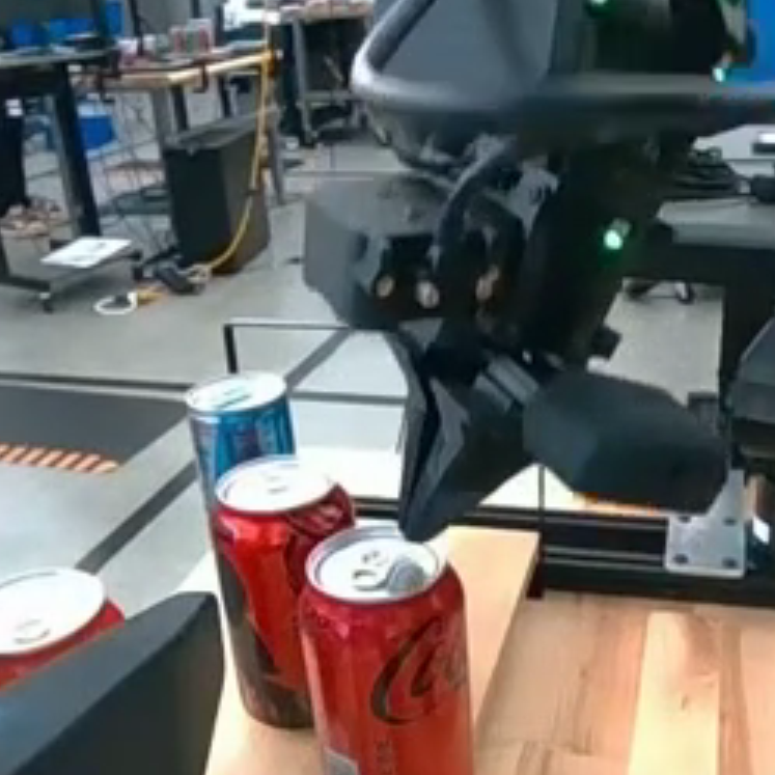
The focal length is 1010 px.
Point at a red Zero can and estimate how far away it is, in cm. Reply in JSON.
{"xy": [381, 599], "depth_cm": 37.9}
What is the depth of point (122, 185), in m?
5.033
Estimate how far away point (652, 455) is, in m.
0.292
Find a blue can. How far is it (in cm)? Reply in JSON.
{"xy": [238, 406], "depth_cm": 50.9}
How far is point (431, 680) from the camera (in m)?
0.394
